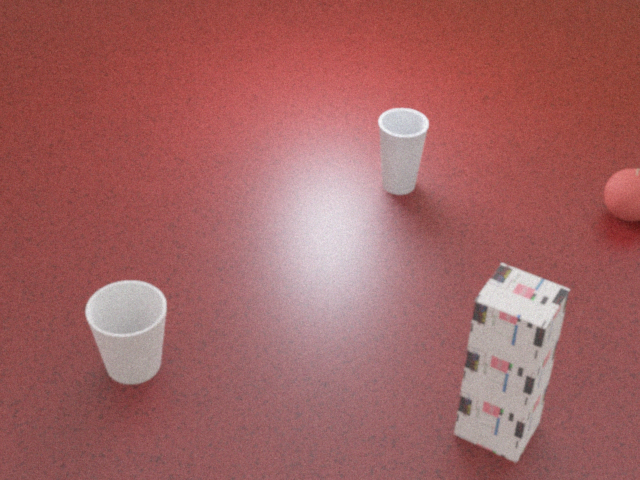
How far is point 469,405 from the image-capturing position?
1.217m

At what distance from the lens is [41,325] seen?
54.24 inches

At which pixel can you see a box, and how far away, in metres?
(509, 360), 1.144 metres

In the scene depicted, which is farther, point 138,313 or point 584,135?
point 584,135

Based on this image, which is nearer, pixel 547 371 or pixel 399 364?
pixel 547 371

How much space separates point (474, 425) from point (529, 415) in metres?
0.068

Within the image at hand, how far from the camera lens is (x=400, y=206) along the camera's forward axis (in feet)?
5.158

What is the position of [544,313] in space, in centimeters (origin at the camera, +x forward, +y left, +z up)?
(110.7, -22.5, -7.4)

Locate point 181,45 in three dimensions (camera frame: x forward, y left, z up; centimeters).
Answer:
(189.4, 23.8, 33.4)

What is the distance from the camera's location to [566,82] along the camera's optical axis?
1830mm

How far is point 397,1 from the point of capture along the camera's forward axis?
6.653ft

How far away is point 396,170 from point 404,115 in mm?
80

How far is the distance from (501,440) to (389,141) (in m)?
0.484

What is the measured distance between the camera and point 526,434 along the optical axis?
1223 millimetres

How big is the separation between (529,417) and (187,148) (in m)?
0.715

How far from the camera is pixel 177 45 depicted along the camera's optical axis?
1894 mm

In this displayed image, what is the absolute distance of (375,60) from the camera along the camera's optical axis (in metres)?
1.870
